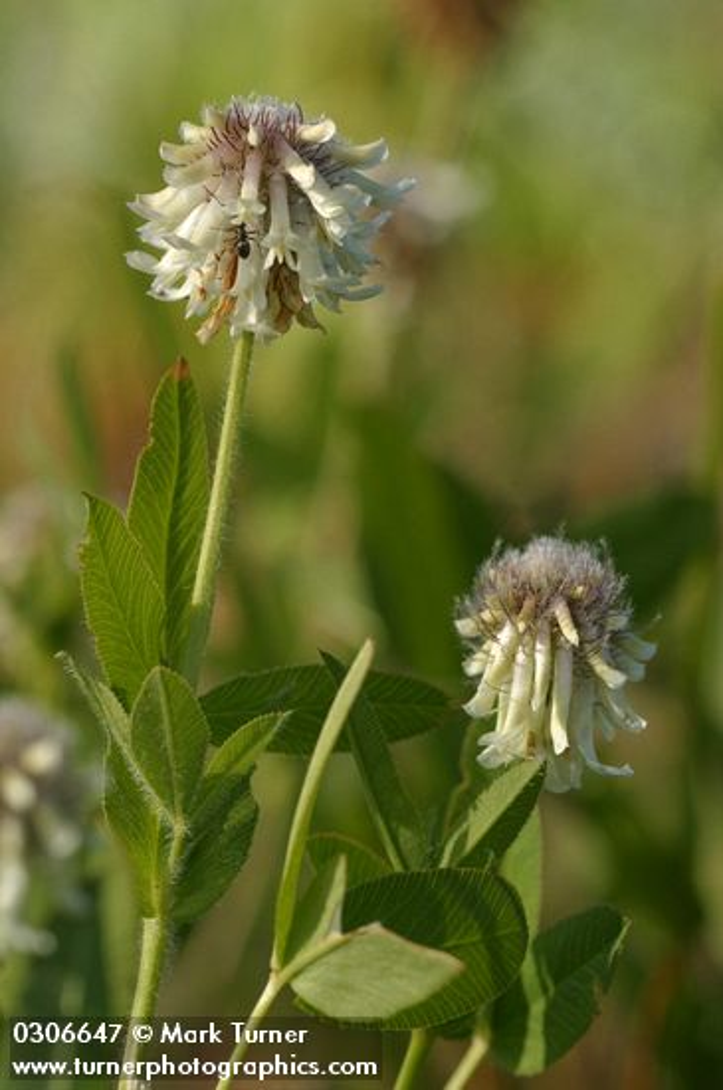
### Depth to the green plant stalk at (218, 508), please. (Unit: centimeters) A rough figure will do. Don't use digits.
thirty centimetres

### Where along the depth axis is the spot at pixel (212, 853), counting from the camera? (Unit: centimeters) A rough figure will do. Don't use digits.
thirty centimetres

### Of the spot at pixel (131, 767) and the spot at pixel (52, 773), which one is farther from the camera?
the spot at pixel (52, 773)

